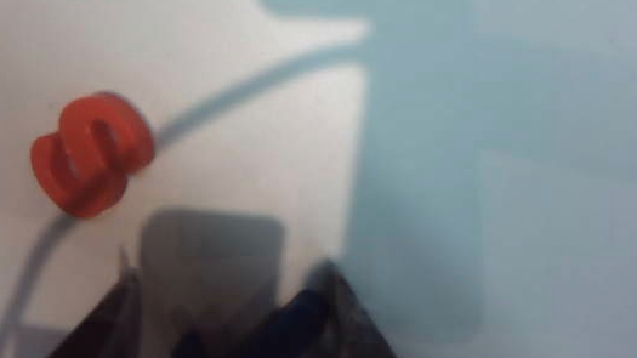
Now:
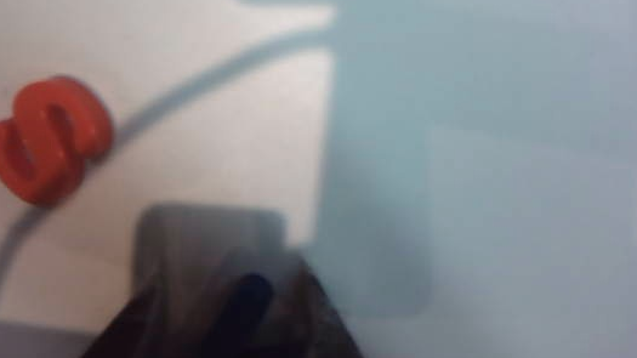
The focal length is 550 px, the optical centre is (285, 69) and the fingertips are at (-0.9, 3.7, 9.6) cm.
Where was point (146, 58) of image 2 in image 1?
[185, 75]
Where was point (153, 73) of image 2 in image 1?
[189, 85]
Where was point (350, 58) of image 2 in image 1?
[383, 75]
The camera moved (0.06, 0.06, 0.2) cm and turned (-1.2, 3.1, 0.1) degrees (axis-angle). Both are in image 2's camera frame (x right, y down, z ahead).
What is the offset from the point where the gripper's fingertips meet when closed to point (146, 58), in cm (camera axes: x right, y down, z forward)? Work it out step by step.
In image 1: (185, 75)
Lens distortion: small
Without the rotation = (185, 75) rotated by (1.2, -3.1, -0.1) degrees = (154, 64)
Shift in x = 154 - 146 = 8 px, too small to triangulate
Depth by eye ≈ 10.4 cm
Right of the camera = (x - centre x) · depth / focal length = (146 - 285) · 10.4 / 550 = -2.6 cm
Down from the camera = (y - centre y) · depth / focal length = (58 - 69) · 10.4 / 550 = -0.2 cm
From the fingertips = (right, down, depth) - fingertips = (-2.6, -0.2, 10.4) - (-0.9, 3.7, 9.6) = (-1.7, -3.9, 0.8) cm
If I closed now, would that point be between the fingertips? no
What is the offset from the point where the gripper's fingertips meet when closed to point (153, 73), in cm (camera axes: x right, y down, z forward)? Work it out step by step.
In image 1: (189, 85)
Lens distortion: small
Without the rotation = (189, 85) rotated by (1.2, -3.1, -0.1) degrees = (158, 74)
Shift in x = 158 - 153 = 5 px, too small to triangulate
Depth by eye ≈ 10.4 cm
Right of the camera = (x - centre x) · depth / focal length = (153 - 285) · 10.4 / 550 = -2.5 cm
Down from the camera = (y - centre y) · depth / focal length = (73 - 69) · 10.4 / 550 = 0.1 cm
From the fingertips = (right, down, depth) - fingertips = (-2.5, 0.1, 10.4) - (-0.9, 3.7, 9.6) = (-1.6, -3.6, 0.8) cm
If I closed now, would that point be between the fingertips? no
